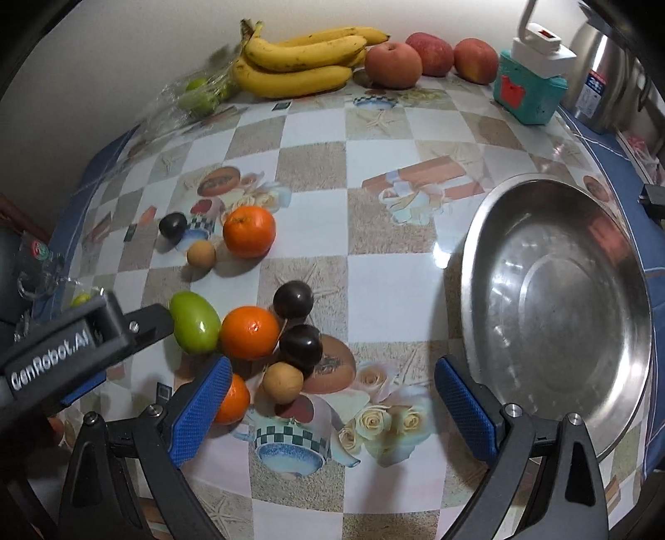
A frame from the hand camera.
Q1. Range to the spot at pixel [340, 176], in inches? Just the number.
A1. 8.1

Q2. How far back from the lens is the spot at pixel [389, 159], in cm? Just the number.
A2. 20.4

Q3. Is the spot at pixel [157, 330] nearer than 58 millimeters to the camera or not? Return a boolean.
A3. False

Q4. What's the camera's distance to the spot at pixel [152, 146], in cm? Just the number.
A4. 29.6

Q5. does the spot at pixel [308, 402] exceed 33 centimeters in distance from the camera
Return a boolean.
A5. False

